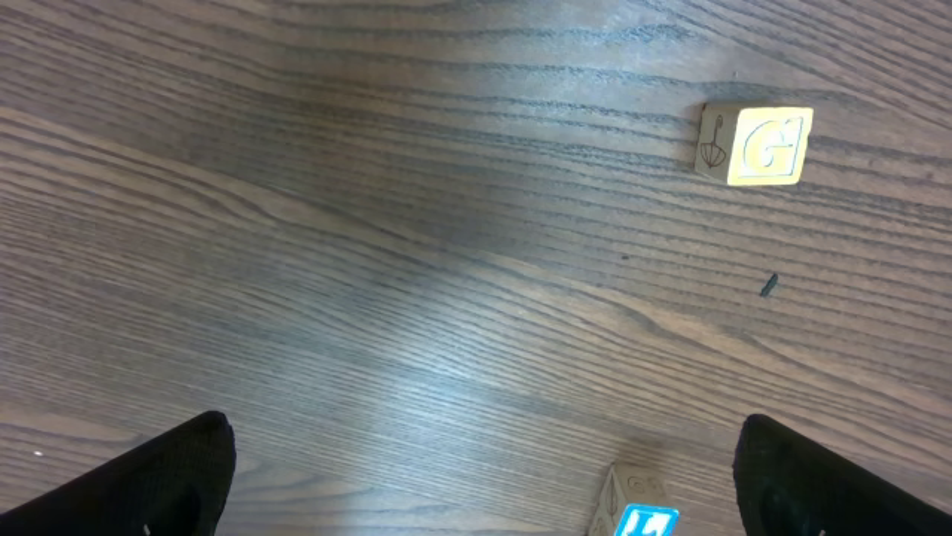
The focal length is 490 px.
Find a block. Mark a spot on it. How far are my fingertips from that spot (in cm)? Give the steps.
Where the fingertips would meet: pixel (473, 440), depth ≈ 9.5 cm
Block: pixel (751, 142), depth ≈ 18.8 cm
Forward = object depth − fingertip depth = 18.8 − 9.5 = 9.3 cm
Right of the fingertips ≈ 10.8 cm
Down from the fingertips ≈ -8.3 cm
Straight-line distance = √(forward² + right² + down²) = √(9.3² + 10.8² + (-8.3)²) = 16.5 cm
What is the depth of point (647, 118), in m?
0.215
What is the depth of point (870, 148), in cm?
22.2
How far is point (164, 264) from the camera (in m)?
0.234
